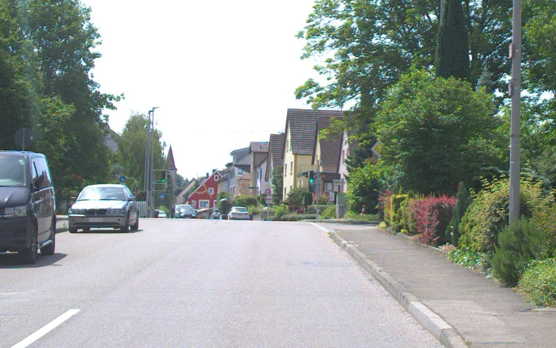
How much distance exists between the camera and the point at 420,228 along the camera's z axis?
3156 cm

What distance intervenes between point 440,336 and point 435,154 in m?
24.7

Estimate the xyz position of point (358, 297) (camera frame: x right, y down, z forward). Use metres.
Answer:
(1.03, 1.56, 18.22)

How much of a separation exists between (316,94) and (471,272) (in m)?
44.1

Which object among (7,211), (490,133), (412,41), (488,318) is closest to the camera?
(488,318)

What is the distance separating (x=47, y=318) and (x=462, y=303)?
4655 mm

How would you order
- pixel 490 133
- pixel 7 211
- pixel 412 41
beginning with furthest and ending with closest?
pixel 412 41 > pixel 490 133 > pixel 7 211

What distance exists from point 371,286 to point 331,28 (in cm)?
4634

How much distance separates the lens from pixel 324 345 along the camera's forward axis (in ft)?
42.0

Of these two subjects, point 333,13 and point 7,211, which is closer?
point 7,211

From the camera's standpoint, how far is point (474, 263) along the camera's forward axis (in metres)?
22.3

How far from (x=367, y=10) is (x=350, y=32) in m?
2.28

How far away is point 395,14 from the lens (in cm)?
6400

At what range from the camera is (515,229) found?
1994 centimetres

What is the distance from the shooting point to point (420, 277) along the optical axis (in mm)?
20560

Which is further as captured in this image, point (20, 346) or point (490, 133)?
point (490, 133)

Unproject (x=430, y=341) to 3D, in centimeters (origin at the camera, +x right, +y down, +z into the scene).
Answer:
(142, 154, 1327)

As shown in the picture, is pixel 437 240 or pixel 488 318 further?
pixel 437 240

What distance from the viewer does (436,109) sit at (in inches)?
1493

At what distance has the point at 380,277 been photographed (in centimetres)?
2230

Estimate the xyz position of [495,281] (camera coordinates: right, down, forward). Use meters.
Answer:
(2.94, 1.44, 19.29)

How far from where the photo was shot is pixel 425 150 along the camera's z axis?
126ft

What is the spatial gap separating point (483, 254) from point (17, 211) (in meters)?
7.76
